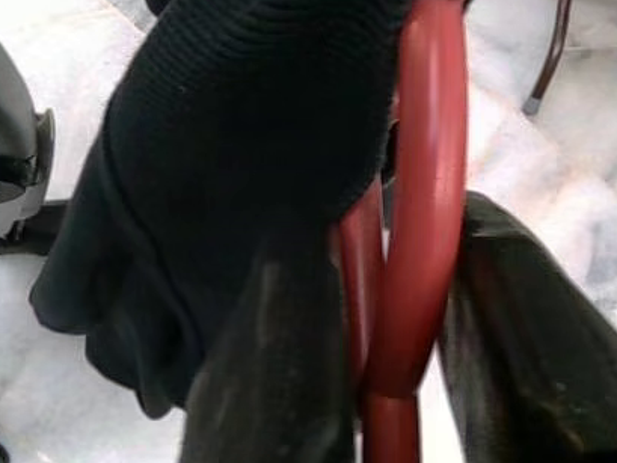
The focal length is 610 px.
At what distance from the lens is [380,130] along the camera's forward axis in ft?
0.259

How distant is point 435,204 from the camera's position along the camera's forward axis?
0.070 m

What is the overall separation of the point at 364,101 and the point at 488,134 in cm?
94.7

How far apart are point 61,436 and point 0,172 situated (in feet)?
1.335

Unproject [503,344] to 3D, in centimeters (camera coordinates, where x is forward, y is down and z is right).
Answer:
(6.3, 1.2, 2.0)

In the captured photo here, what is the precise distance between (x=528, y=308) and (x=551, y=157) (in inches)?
39.90

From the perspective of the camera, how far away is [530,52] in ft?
3.382

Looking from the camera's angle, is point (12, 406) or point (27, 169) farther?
point (12, 406)

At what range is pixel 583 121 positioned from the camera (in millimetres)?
1031

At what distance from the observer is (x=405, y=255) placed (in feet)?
0.237

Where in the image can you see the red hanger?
(414, 199)

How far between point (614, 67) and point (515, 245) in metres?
1.175

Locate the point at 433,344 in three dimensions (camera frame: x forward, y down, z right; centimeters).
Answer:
(7.7, 1.4, 1.6)

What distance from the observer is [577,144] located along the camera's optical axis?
3.337ft

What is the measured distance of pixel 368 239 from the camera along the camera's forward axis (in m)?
0.083

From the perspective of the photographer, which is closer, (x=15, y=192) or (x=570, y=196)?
(x=15, y=192)

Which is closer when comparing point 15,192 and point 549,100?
point 15,192

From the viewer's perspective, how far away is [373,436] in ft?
0.263
